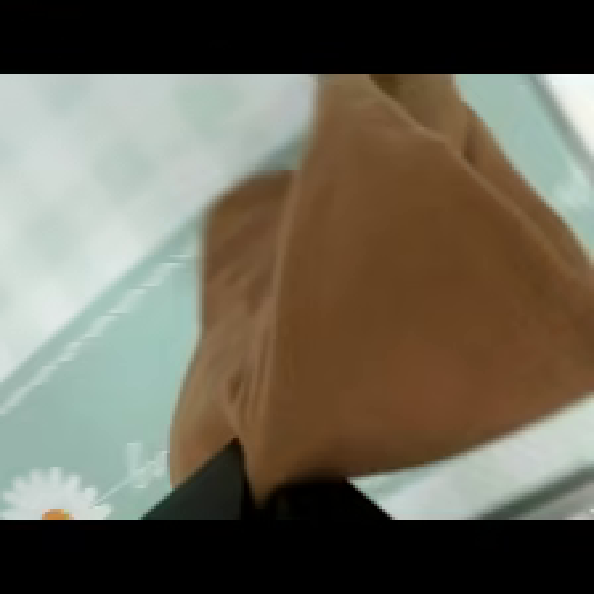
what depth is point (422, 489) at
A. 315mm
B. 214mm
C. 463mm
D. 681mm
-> C
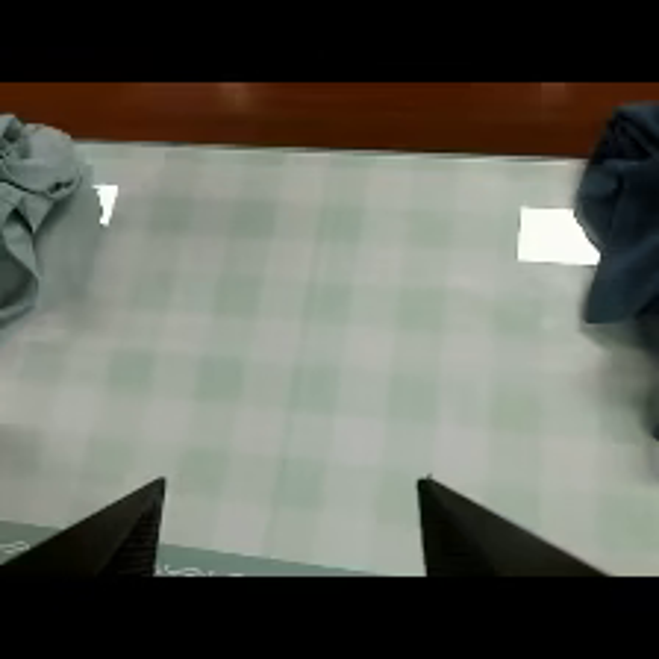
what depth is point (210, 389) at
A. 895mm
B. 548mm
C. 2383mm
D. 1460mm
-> B
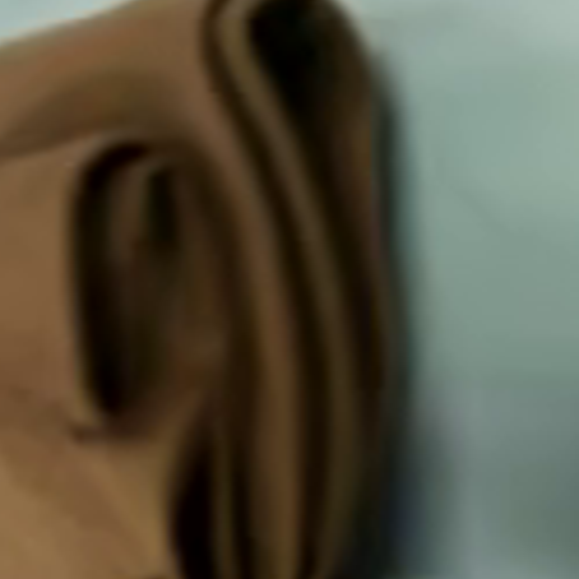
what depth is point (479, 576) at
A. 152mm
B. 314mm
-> A
